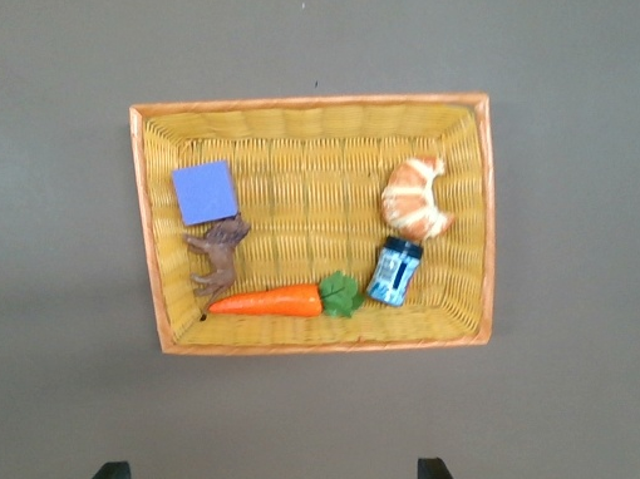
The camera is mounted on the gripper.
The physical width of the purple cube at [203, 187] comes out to 6.3 centimeters.
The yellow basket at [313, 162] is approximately 39.2 centimeters in width.
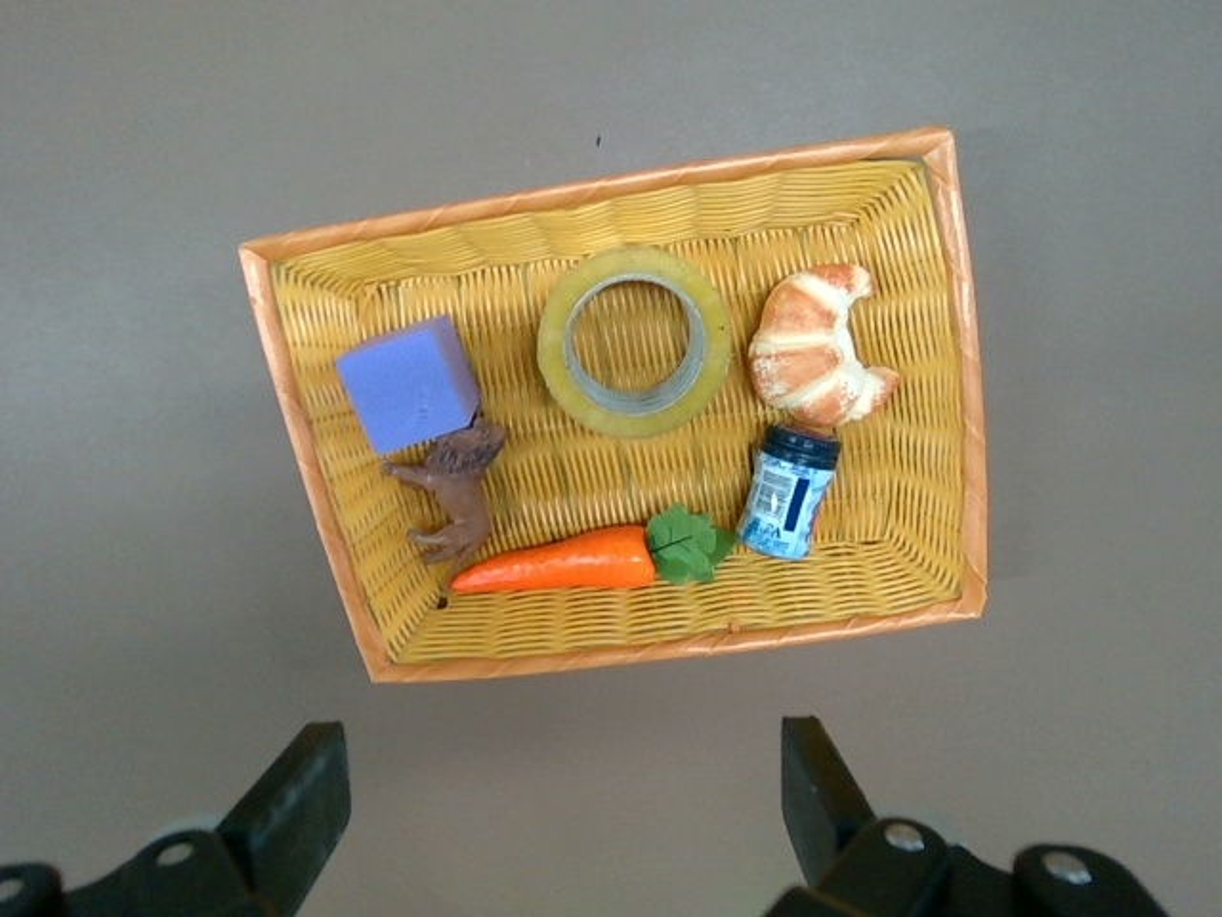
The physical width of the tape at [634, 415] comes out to 11.0 centimeters.
